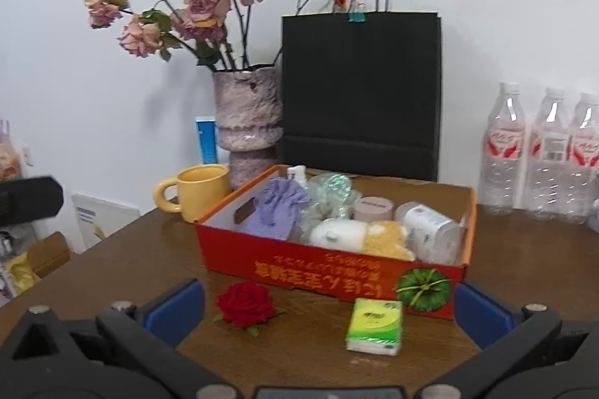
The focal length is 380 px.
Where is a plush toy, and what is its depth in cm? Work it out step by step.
Position in the image: (382, 238)
Opposite edges: (313, 228), (405, 241)
Size in pixels = √((405 − 313)² + (241 − 228)²) = 93 px
Actual size ≈ 11.2 cm
Distance from the camera = focal length × actual size / size in pixels = 380 × 11.2 / 93 = 45.8 cm
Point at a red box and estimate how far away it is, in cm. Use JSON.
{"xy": [340, 274], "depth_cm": 40.5}
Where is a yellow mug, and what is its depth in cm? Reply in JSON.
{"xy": [203, 184], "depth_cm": 59.0}
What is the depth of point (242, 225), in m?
0.56
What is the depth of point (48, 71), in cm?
103.1
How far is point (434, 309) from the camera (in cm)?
38.0
